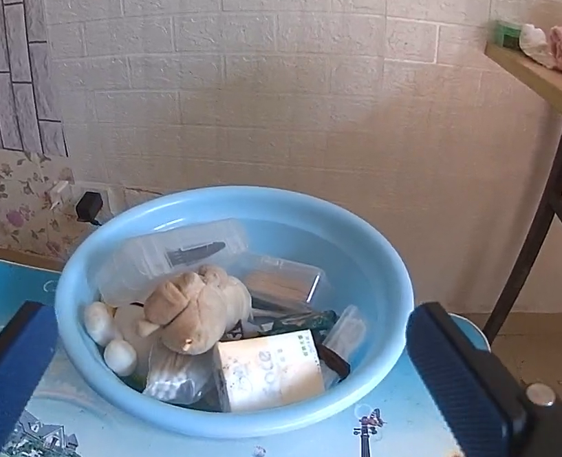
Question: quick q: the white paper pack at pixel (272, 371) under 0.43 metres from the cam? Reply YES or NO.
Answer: YES

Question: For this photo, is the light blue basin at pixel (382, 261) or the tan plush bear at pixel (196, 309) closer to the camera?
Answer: The tan plush bear

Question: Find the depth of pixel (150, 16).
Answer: ~0.692 metres

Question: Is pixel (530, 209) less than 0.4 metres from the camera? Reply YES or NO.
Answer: NO

